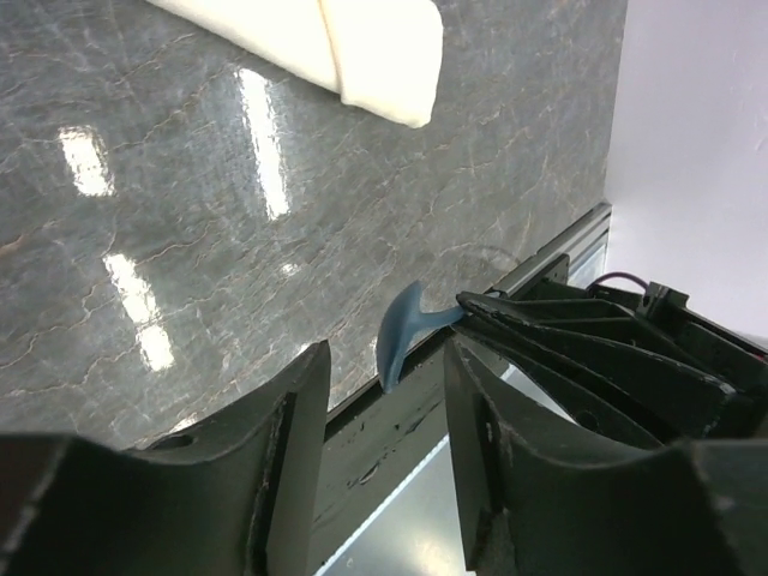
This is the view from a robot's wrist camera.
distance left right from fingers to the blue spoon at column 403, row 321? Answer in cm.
right 0.7 cm
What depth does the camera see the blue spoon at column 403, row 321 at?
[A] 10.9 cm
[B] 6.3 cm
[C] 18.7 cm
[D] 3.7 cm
C
